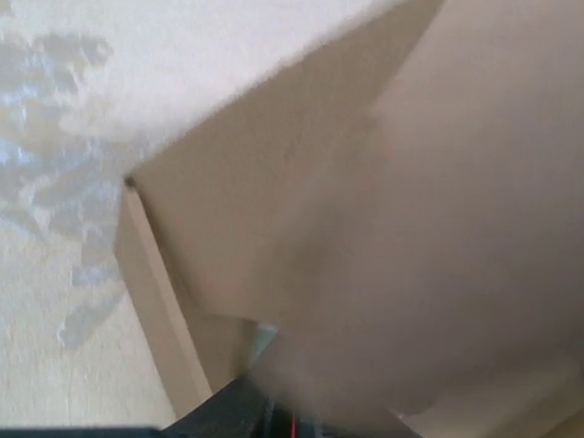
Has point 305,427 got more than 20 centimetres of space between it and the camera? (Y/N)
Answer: N
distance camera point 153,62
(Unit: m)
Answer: 0.318 metres
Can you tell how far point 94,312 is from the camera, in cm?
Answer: 24.4 centimetres
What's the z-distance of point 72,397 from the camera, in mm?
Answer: 226 millimetres
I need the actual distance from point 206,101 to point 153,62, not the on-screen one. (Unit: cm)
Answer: 3.7 centimetres
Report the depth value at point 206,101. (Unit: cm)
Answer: 31.9 centimetres
